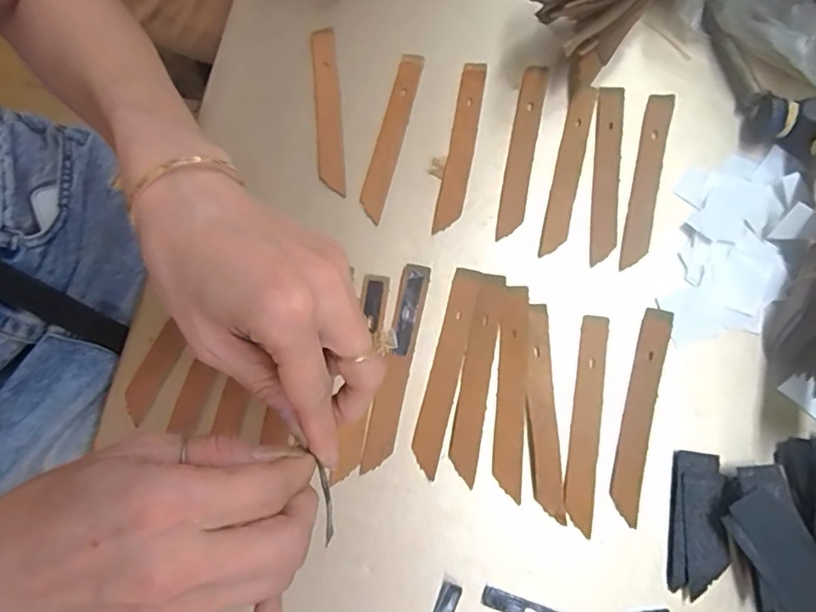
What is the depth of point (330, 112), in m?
0.366
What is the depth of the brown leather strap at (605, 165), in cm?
35.5
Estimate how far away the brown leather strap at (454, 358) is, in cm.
32.8
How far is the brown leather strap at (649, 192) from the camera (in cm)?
35.5
